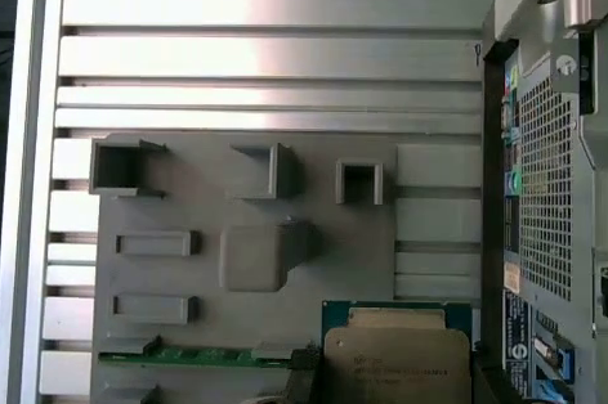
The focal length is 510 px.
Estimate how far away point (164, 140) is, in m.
0.379
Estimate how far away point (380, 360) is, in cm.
14.9
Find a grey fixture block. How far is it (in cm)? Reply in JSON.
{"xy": [137, 308], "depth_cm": 35.9}
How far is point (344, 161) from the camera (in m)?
0.333
